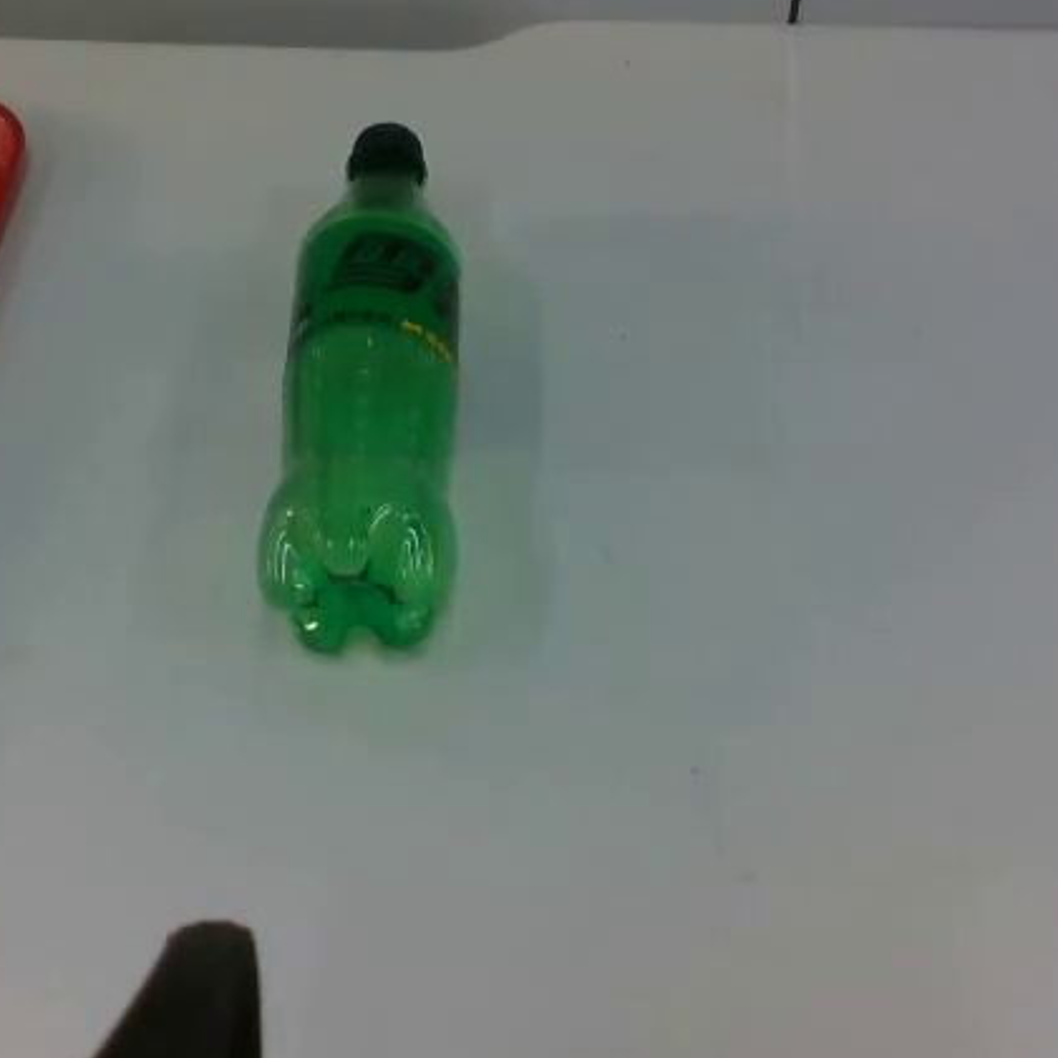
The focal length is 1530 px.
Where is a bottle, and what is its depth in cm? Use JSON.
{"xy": [358, 537], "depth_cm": 45.4}
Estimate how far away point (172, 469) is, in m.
0.55
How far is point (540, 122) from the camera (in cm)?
67.4
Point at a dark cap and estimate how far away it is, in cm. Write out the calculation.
Pixel: (386, 147)
Edge pixels: (355, 150), (422, 155)
Apparent size = sqrt((422 - 355)^2 + (155 - 150)^2) = 67 px
Real size ≈ 2.6 cm
Depth = focal length * real size / apparent size = 1530 * 2.6 / 67 = 59.4 cm
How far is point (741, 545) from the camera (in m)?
0.51
